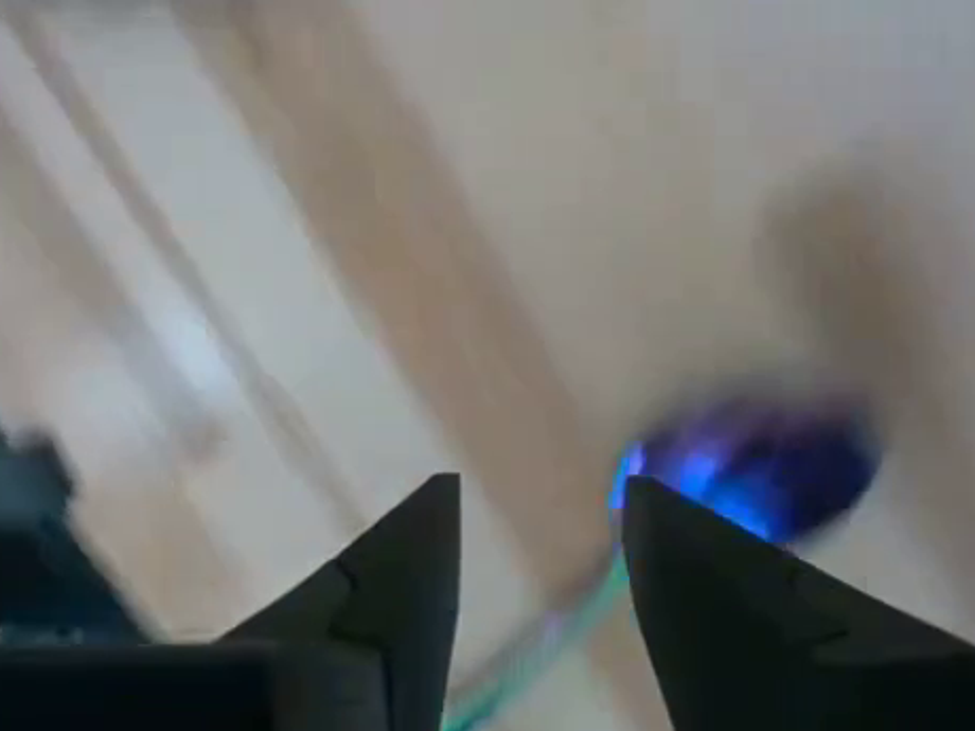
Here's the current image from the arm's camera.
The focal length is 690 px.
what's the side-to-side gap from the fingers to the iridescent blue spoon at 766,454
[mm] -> 41 right
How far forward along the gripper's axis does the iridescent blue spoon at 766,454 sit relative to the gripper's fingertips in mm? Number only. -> 15
